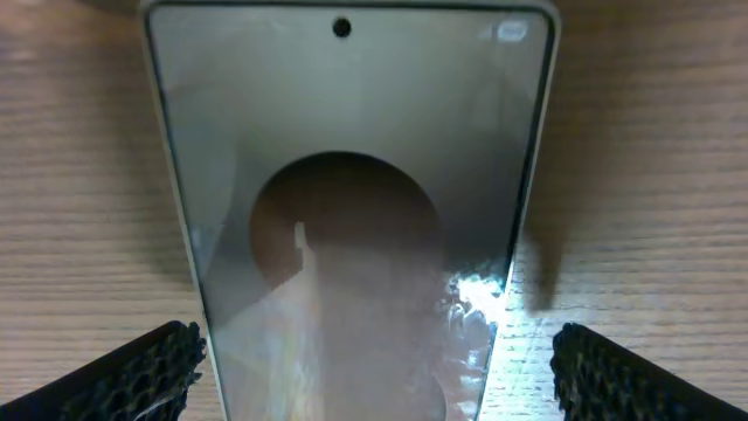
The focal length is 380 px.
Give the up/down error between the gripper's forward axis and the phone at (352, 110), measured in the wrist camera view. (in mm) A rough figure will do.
57 up
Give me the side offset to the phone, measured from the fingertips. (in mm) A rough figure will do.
4 left
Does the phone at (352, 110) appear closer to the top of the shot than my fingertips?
yes
